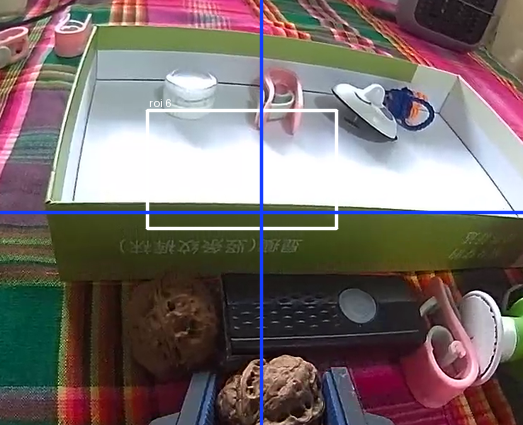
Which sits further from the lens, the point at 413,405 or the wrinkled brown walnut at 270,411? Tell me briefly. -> The more distant is the point at 413,405.
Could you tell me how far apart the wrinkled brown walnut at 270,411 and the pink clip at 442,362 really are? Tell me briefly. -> Estimated: 67 millimetres.
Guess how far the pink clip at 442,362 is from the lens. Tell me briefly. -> That's 130 millimetres.
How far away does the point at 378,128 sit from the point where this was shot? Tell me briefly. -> About 231 millimetres.
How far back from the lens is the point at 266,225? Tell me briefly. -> About 135 millimetres.
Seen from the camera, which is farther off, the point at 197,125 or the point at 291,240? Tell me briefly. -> The point at 197,125 is the more distant one.
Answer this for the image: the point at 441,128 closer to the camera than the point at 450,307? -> nope
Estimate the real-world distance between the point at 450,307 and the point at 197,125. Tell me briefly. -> That's roughly 147 millimetres.
